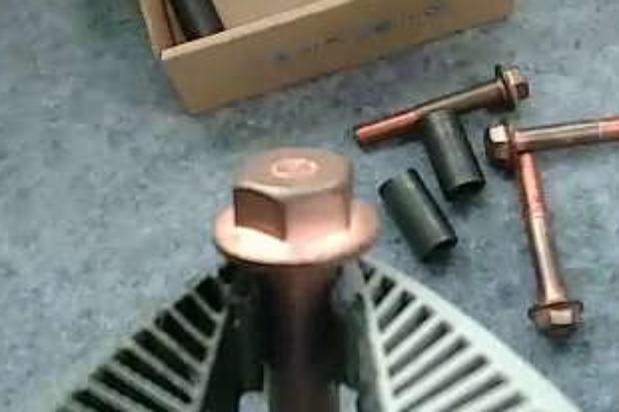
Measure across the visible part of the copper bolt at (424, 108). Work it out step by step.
Physical span ≈ 7.3 cm
Endpoints: (356, 126), (526, 82)
Apparent span = √((526 − 356)² + (126 − 82)²) = 176 px
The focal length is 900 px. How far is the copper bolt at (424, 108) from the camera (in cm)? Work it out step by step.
Distance from the camera = focal length × physical span ÷ apparent span = 900 × 7.3 ÷ 176 = 37.3 cm
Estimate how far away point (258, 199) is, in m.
0.115
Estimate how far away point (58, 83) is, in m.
0.415
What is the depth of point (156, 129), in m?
0.399
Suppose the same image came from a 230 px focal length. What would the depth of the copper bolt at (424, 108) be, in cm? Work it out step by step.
Distance from the camera = focal length × physical span ÷ apparent span = 230 × 7.3 ÷ 176 = 9.5 cm
